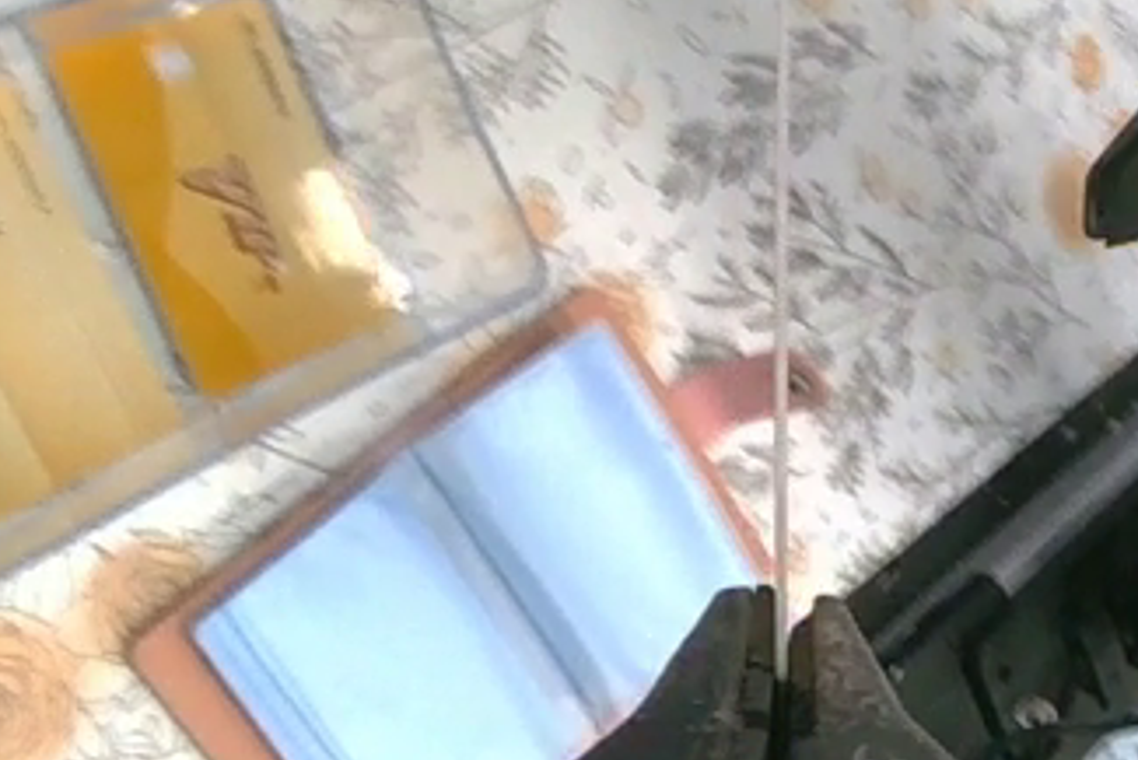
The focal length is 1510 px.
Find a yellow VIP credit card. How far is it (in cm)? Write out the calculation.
Location: (176, 85)
Edge pixels: (151, 22), (301, 358)
Size in the image = sqrt((301 - 151)^2 + (358 - 22)^2) = 368 px
Actual size ≈ 8.5 cm
Distance from the camera = focal length * actual size / size in the image = 1510 * 8.5 / 368 = 34.9 cm
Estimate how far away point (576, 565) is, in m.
0.408
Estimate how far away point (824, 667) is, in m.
0.119
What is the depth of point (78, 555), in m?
0.338
